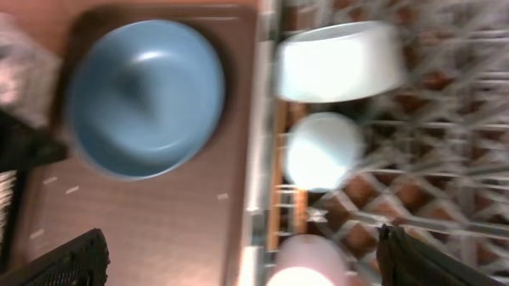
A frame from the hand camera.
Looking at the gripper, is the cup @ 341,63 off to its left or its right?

right

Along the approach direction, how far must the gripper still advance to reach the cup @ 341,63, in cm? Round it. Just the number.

16

